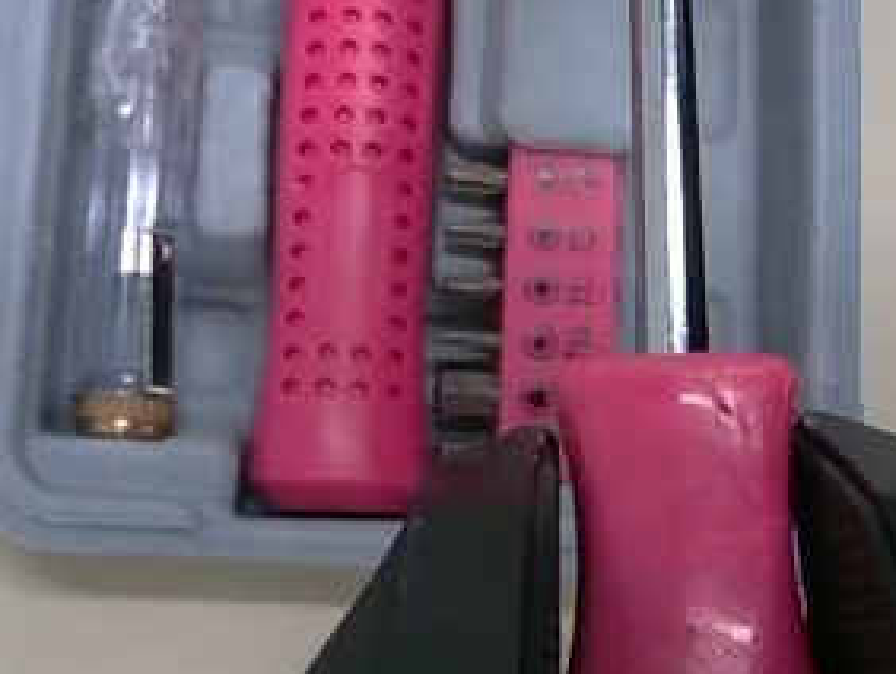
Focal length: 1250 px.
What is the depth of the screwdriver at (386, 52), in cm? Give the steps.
Actual size ≈ 2.2 cm
Edge pixels: (285, 48), (441, 55)
Size in the image = √((441 - 285)² + (55 - 48)²) = 156 px
Depth = focal length · actual size / size in the image = 1250 · 2.2 / 156 = 17.6 cm
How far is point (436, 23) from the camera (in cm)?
17.9
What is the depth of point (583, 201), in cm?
17.7
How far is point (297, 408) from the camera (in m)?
0.163
